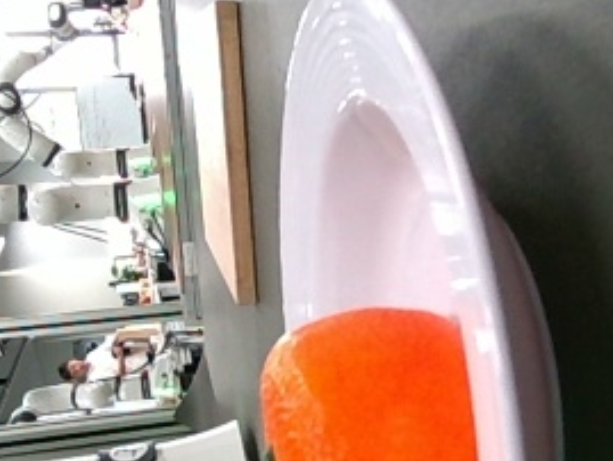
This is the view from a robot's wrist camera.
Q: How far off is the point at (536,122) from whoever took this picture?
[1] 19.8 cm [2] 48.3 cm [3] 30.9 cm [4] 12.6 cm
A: 1
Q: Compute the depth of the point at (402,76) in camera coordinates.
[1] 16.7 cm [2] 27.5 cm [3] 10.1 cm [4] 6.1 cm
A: 1
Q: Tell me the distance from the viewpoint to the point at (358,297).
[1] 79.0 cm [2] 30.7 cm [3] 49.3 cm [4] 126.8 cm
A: 2
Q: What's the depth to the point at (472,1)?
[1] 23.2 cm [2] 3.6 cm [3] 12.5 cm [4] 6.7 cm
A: 1
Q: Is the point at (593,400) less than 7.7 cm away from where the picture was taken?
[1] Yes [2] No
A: 2
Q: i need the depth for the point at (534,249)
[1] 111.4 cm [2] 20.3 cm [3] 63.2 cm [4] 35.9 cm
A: 2
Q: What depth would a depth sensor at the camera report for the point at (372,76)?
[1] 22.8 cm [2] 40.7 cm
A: 1
